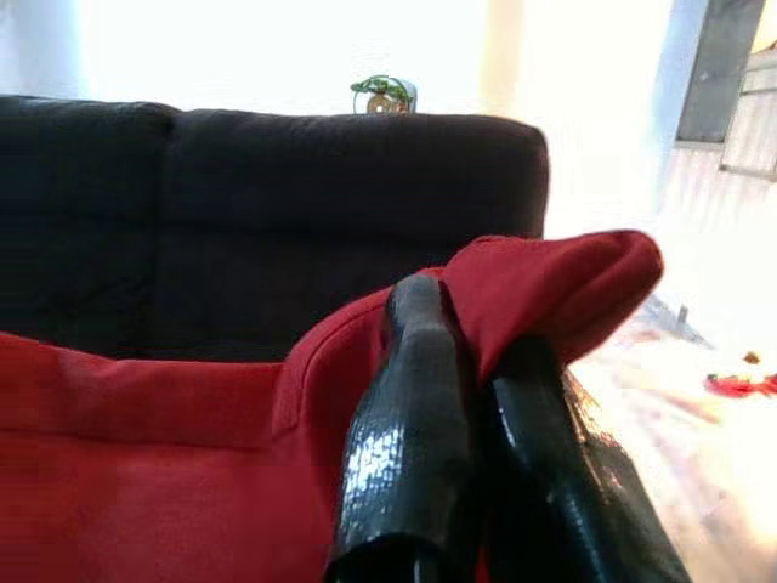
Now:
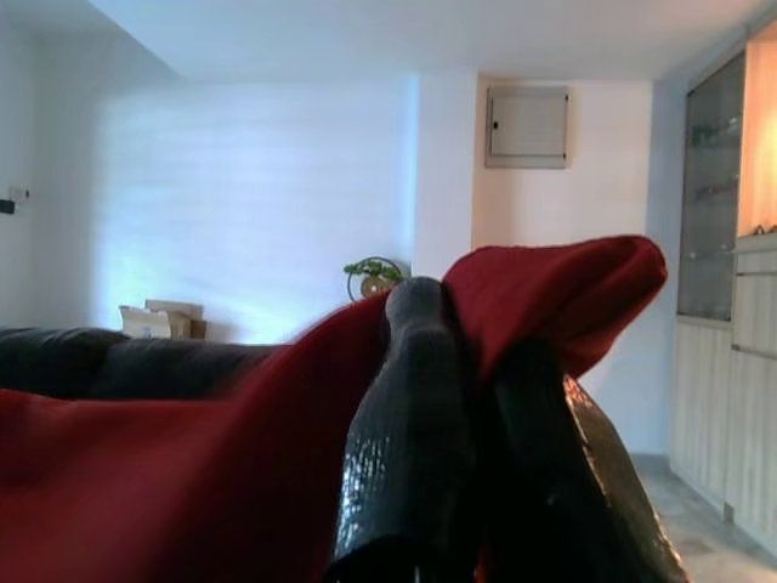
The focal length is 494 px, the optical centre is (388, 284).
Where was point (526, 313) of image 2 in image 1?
on the gripper
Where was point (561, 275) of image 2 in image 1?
on the gripper
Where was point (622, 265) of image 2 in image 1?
on the gripper
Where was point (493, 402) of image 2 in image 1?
on the gripper
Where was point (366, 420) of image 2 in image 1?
on the gripper
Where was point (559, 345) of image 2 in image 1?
on the gripper
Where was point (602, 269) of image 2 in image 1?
on the gripper
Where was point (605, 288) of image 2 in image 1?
on the gripper
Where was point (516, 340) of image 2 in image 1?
on the gripper
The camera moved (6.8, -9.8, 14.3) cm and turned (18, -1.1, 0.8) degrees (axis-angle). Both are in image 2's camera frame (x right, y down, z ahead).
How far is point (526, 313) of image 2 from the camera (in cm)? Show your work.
In image 1: it moves with the camera, so can't triangulate
Depth ≈ 6.6 cm
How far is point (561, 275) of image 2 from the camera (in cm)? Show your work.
In image 1: it moves with the camera, so can't triangulate
Depth ≈ 6.7 cm
